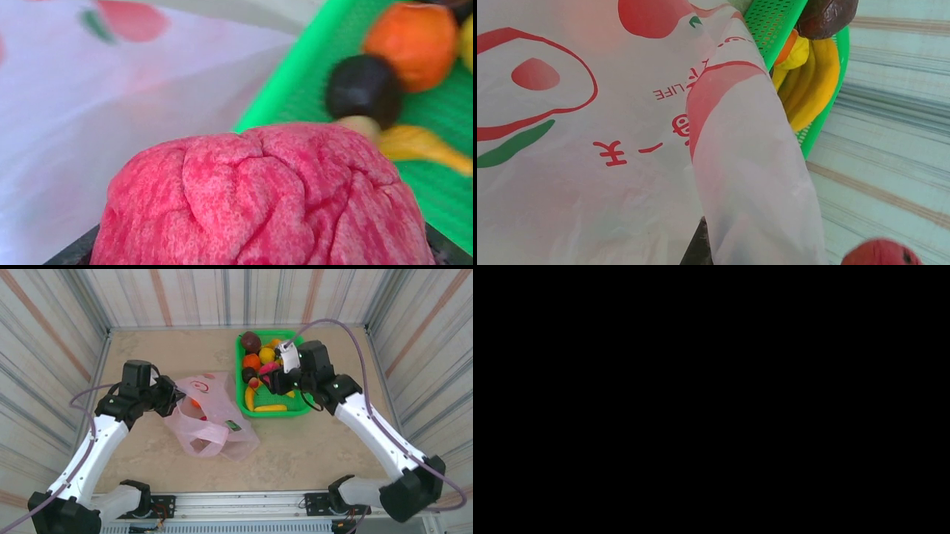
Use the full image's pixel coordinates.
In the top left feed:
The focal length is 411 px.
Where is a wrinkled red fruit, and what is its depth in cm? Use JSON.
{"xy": [264, 236], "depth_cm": 6.7}
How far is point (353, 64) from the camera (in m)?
0.313
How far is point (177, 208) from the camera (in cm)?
7.2
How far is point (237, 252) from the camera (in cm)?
6.5
